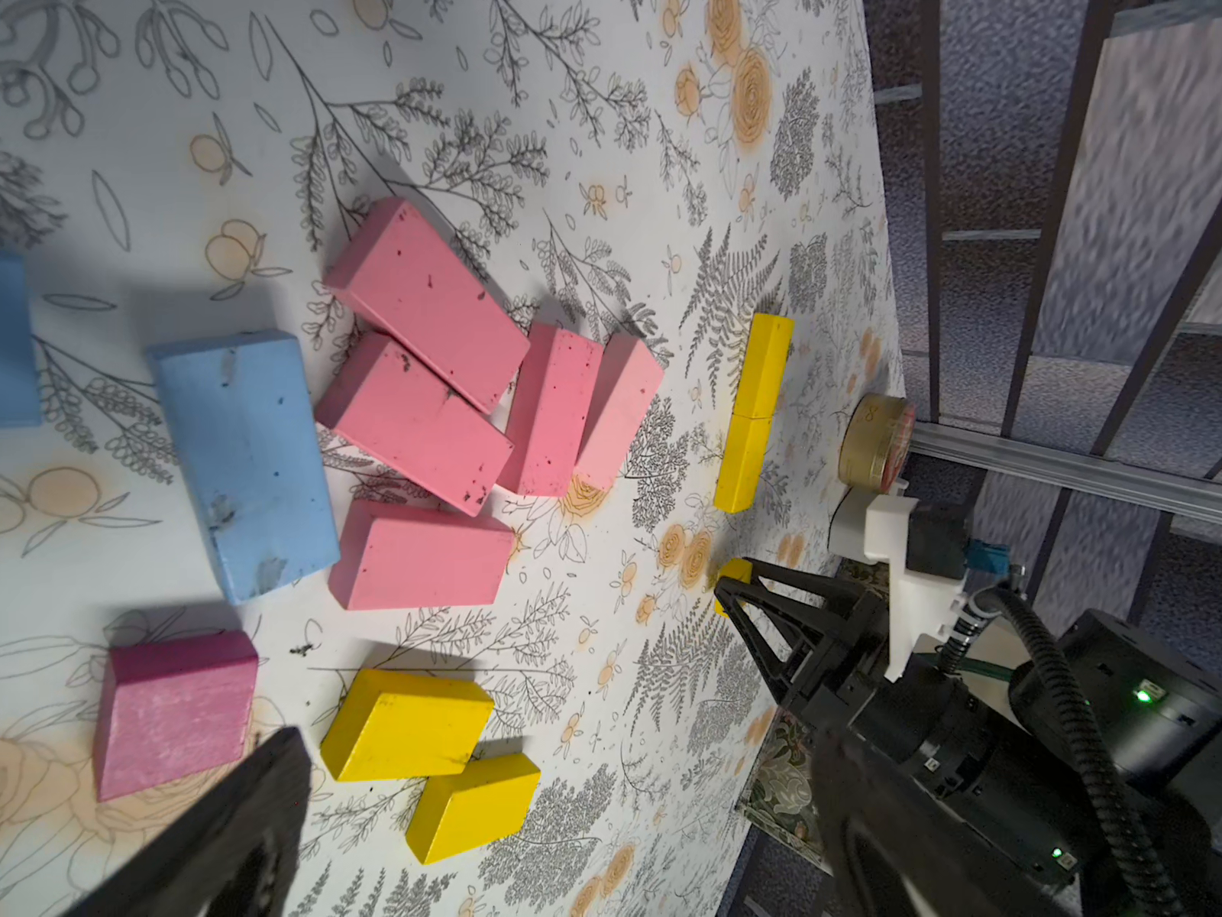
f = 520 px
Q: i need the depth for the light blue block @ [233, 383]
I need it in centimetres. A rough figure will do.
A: approx. 12 cm
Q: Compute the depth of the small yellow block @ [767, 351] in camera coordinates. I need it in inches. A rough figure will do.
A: approx. 12 in
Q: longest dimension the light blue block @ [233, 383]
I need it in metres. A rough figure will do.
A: approx. 0.06 m
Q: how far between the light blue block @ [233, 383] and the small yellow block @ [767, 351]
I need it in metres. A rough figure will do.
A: approx. 0.29 m
